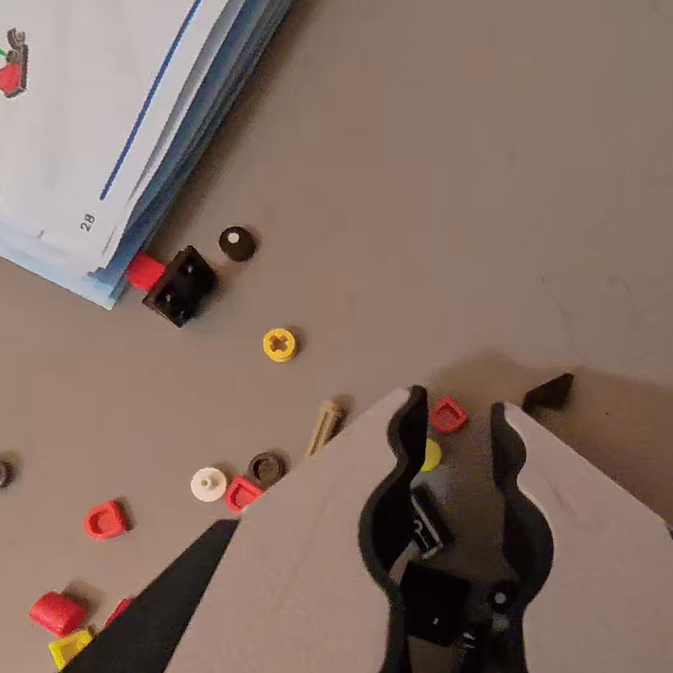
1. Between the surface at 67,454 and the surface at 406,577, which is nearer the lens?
The surface at 406,577
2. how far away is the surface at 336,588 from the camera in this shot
8.1 cm
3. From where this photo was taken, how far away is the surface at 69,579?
15.6 cm
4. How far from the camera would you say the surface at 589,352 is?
15.6 cm
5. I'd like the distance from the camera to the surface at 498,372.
15.7 cm
